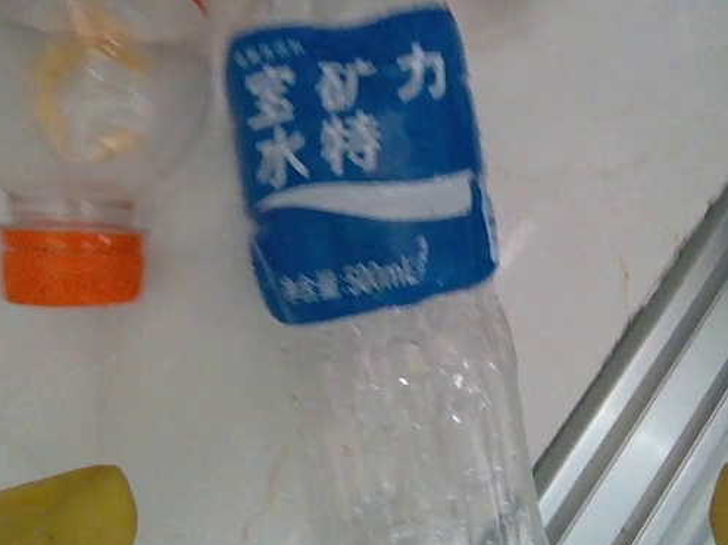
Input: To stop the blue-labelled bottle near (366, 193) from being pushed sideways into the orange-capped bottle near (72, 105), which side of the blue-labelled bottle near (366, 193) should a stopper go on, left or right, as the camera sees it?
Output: Left.
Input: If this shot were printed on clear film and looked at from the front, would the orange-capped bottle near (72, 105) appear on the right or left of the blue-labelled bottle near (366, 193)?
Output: Left.
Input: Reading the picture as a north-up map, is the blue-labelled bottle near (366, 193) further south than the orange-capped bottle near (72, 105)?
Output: Yes.
